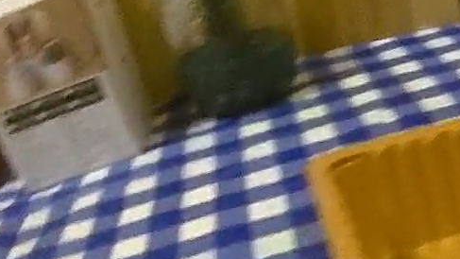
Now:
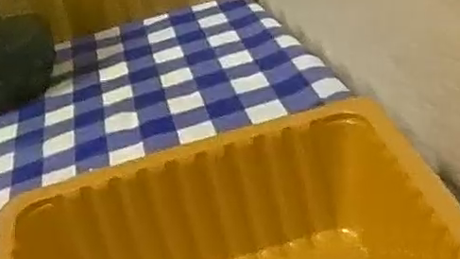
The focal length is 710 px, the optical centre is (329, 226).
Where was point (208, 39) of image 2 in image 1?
[441, 55]
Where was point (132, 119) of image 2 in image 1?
[387, 115]
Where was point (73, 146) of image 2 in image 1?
[334, 136]
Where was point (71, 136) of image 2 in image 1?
[329, 128]
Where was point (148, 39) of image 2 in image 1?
[382, 56]
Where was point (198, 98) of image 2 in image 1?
[448, 99]
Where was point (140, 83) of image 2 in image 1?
[386, 88]
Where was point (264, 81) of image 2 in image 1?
out of view
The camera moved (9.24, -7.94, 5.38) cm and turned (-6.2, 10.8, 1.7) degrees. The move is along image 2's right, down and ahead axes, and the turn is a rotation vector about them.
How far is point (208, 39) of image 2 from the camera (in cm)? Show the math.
Same point in image 1: (441, 55)
Lens distortion: too large to triangulate
Depth ≈ 67.1 cm
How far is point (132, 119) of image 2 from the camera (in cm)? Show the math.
Same point in image 1: (387, 115)
Lens distortion: too large to triangulate
Depth ≈ 56.0 cm
